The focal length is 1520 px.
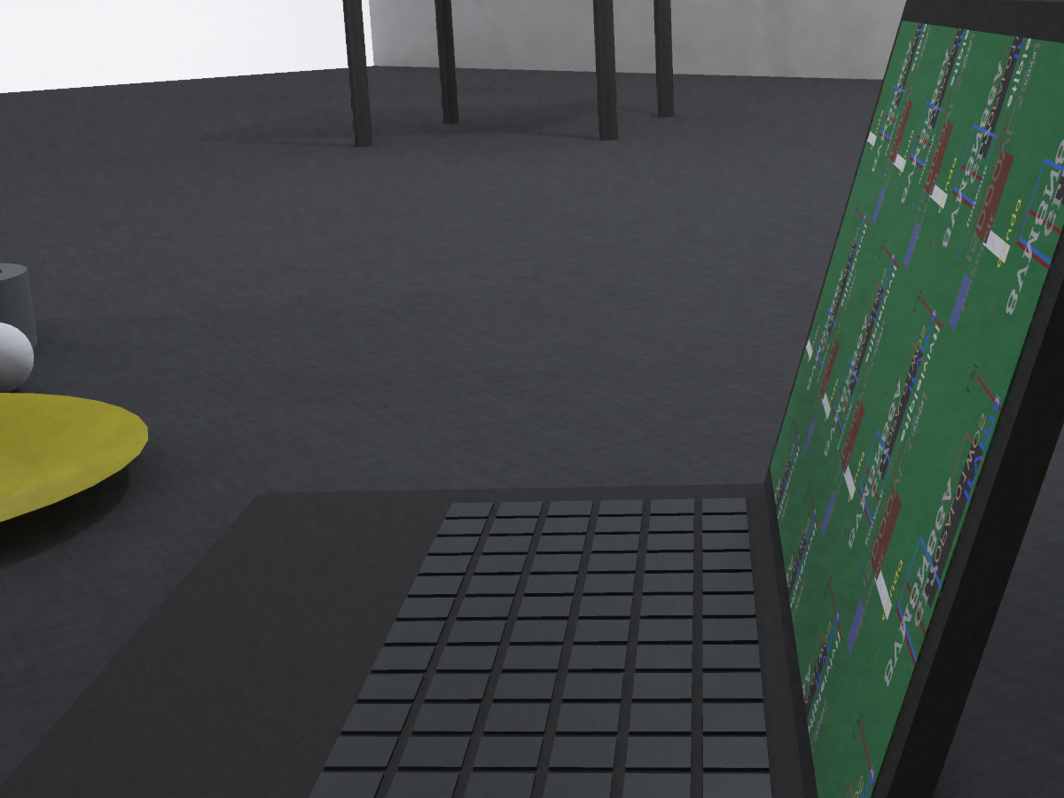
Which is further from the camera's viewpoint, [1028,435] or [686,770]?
[686,770]

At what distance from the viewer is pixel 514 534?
545 mm

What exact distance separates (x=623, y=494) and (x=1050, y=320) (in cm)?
33.4

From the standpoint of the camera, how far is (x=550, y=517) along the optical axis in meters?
0.562

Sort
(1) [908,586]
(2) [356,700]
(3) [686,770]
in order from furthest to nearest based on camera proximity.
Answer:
(2) [356,700], (3) [686,770], (1) [908,586]

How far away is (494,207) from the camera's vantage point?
1517 mm

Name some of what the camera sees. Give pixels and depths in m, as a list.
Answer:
- laptop (668, 587): 0.487 m

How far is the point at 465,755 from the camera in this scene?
1.271 feet

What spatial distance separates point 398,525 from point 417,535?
0.049ft

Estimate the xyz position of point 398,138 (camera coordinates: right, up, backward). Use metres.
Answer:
(-0.209, 0.408, -2.389)

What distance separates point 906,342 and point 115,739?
231mm

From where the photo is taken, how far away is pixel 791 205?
1420mm

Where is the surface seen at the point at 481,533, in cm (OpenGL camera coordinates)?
(-1.8, -4.8, -54.9)

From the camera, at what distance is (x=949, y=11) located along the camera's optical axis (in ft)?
1.448

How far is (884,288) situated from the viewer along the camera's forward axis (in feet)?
1.399

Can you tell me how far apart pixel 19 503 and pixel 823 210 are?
3.011 feet

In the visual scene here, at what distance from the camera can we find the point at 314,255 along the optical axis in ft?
4.198

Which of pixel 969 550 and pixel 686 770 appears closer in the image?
pixel 969 550
